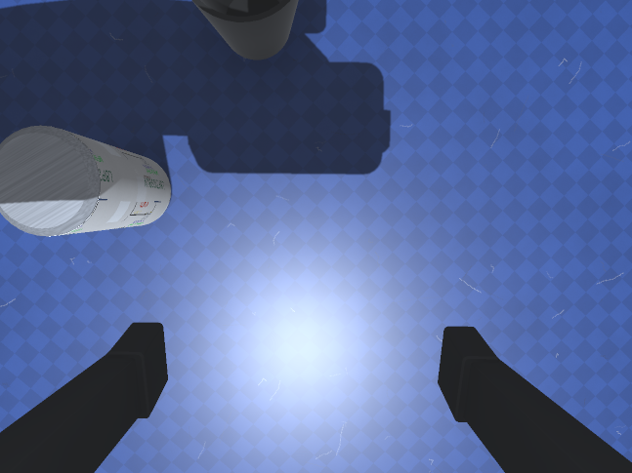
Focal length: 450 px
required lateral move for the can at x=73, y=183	left
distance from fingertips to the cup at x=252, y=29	20.5 centimeters
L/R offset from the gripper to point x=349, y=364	3.5 centimeters right
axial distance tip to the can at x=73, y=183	9.9 centimeters
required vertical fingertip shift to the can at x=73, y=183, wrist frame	3.3 centimeters up
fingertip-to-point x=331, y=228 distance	23.0 centimeters
